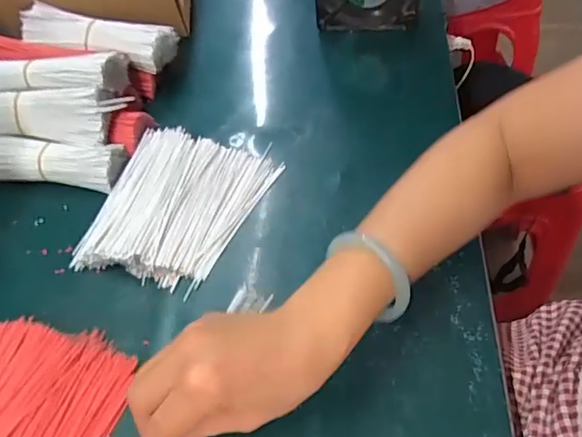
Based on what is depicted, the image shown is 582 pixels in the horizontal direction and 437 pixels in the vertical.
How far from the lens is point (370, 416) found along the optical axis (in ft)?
1.11

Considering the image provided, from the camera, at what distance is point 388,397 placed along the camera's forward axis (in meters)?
0.34

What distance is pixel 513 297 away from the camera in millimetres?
918

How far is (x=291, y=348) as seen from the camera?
27.8 centimetres

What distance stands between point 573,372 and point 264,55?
0.46 meters

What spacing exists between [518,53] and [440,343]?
1157 mm

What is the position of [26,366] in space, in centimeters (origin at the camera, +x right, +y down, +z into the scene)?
(-19.1, 11.0, 37.1)

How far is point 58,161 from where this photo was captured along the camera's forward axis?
47.9cm

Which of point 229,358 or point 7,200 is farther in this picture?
point 7,200

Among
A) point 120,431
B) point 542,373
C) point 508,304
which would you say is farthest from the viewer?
point 508,304

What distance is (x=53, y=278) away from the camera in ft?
1.44

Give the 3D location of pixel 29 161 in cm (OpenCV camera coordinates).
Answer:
(-23.7, -4.8, 49.2)

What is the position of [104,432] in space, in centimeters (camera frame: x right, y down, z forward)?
(-13.1, 15.3, 34.9)

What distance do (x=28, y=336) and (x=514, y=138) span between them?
0.39 meters

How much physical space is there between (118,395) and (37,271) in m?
0.15

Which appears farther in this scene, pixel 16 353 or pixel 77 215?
pixel 77 215

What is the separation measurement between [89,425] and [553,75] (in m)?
0.41

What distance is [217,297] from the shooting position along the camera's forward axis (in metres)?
0.42

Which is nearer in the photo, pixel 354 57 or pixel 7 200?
pixel 7 200

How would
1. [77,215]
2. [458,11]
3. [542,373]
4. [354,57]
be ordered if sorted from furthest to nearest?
[458,11]
[354,57]
[77,215]
[542,373]

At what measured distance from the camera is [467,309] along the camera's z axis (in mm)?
381

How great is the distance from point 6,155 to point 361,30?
408 mm

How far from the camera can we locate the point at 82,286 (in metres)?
0.43
